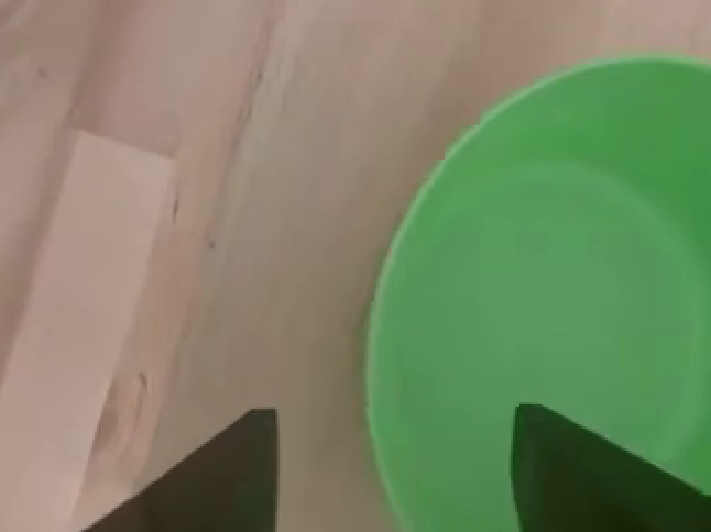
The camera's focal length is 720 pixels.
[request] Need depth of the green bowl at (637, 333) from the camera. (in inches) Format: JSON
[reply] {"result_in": 7.3}
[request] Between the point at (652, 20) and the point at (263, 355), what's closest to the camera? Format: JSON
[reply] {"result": "point at (263, 355)"}
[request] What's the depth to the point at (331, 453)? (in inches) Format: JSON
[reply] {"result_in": 6.6}
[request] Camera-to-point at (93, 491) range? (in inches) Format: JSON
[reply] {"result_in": 11.5}
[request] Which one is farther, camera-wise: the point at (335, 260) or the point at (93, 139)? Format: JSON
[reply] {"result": "point at (93, 139)"}
